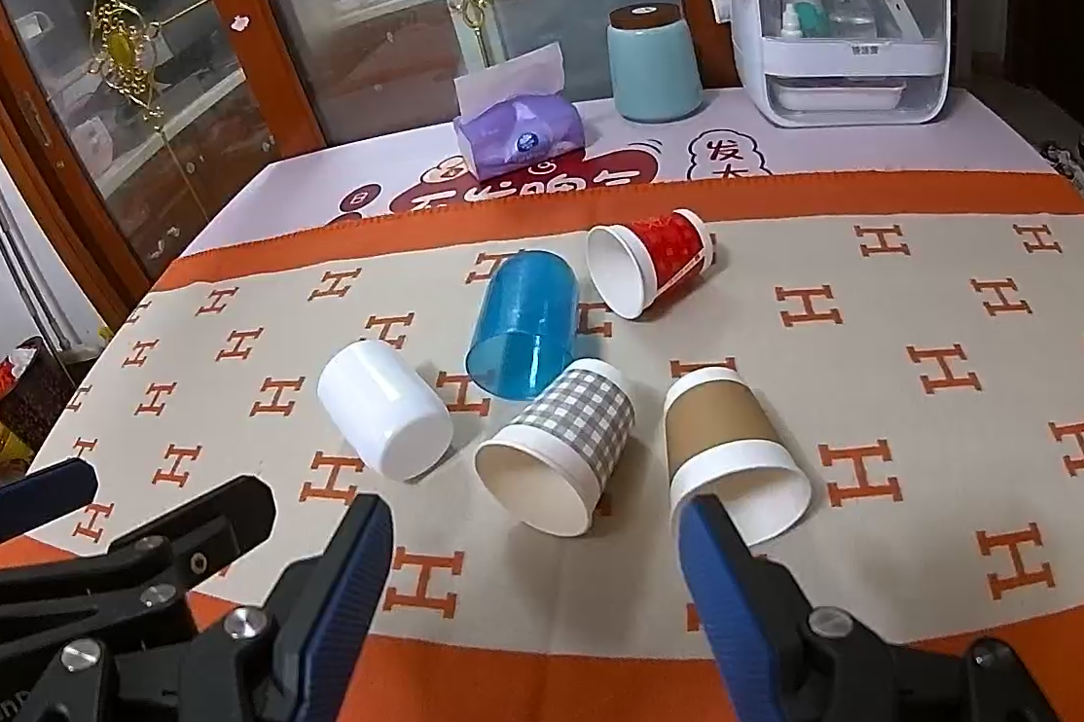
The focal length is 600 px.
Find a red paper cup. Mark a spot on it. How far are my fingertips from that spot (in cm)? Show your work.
Where the fingertips would meet: pixel (540, 513), depth ≈ 12.9 cm
Red paper cup: pixel (646, 262), depth ≈ 40.6 cm
Ahead = object depth - fingertip depth = 40.6 - 12.9 = 27.7 cm
Right of the fingertips ≈ 7.6 cm
Down from the fingertips ≈ -9.7 cm
Distance = √(ahead² + right² + down²) = √(27.7² + 7.6² + (-9.7)²) = 30.3 cm
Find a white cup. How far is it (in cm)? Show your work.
Pixel: (383, 408)
Edge pixels: (346, 442), (424, 378)
Size in the image = √((424 - 346)² + (442 - 378)²) = 101 px
Real size ≈ 6.6 cm
Depth = focal length × real size / size in the image = 600 × 6.6 / 101 = 39.2 cm
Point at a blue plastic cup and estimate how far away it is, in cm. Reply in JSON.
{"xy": [524, 325], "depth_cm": 38.3}
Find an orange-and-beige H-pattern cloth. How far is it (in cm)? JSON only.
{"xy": [972, 420], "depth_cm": 30.7}
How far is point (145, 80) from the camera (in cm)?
87.4
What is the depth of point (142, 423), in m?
0.494
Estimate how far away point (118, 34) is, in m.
0.800
